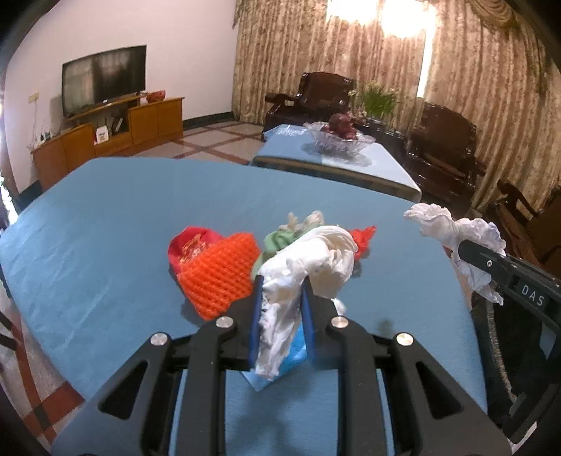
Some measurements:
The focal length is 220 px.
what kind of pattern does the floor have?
it has a tiled pattern with light tiles and darker reddish-brown bands.
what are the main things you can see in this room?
tables, crumpled cloths, armchairs, tv, cabinet, curtains, bowl, plant
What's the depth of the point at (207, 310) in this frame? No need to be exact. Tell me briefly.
211 millimeters, roughly.
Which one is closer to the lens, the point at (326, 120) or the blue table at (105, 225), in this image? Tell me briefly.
Closer: the blue table at (105, 225)
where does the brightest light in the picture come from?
it comes from the window at the top right, which looks washed out.
